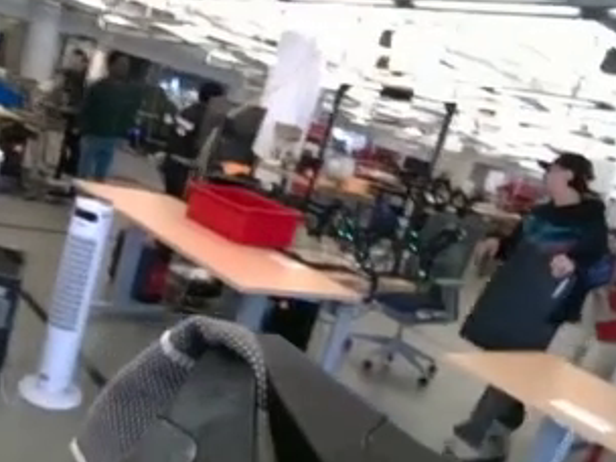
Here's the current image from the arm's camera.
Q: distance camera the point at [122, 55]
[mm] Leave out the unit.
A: 4903
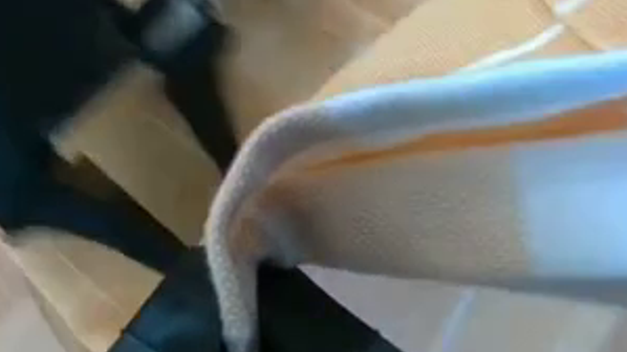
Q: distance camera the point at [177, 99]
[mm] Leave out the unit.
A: 213
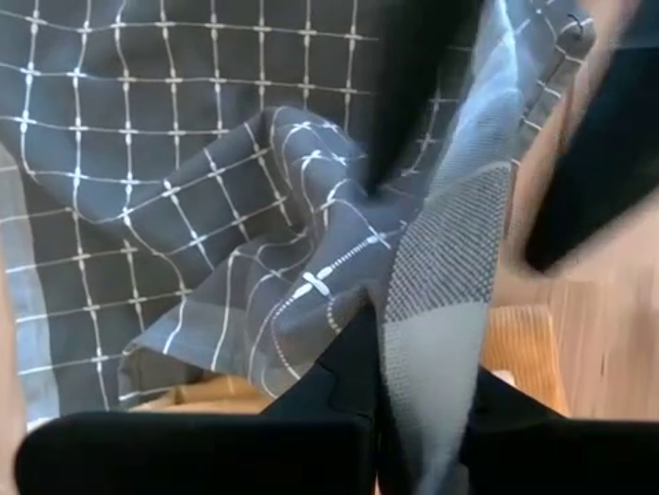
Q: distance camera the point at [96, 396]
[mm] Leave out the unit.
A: 291
